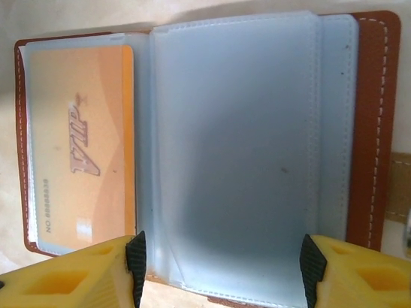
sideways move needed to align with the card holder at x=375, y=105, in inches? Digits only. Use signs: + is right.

1.8

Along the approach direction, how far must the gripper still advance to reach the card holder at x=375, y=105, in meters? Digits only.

0.015

